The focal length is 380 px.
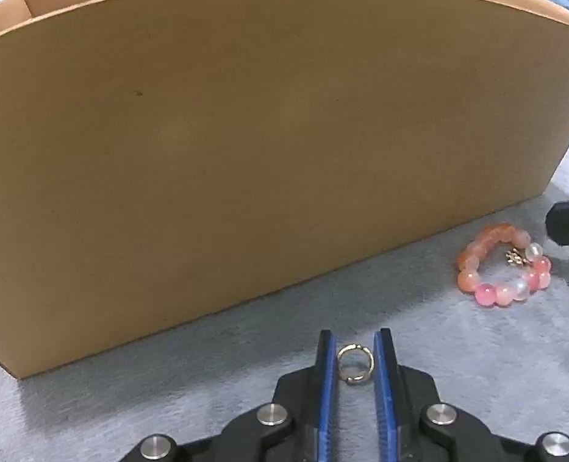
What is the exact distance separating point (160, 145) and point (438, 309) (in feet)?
0.380

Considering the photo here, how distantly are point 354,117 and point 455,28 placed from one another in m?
0.038

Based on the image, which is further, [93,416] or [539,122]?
[539,122]

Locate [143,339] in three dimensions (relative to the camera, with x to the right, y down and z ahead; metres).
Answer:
(-0.053, 0.038, 0.127)

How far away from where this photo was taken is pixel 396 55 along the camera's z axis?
0.276 feet

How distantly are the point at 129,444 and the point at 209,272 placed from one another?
0.063 meters

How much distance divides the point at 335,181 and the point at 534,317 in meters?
0.106

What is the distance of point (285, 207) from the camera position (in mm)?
110

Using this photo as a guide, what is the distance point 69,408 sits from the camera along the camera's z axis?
10.7 cm

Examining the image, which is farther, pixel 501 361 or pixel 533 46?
pixel 501 361

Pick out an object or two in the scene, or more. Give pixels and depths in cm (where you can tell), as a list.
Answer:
- open cardboard box (227, 149): 8.8 cm
- small gold ring (355, 363)

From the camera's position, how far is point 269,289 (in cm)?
13.8

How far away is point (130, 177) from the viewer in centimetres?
8.2

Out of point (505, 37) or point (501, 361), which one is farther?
point (501, 361)

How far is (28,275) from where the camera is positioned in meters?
0.086

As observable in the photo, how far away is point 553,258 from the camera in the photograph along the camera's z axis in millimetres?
155

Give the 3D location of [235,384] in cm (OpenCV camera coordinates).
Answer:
(-1.7, 5.0, 11.7)

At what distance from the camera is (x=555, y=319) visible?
0.424 feet
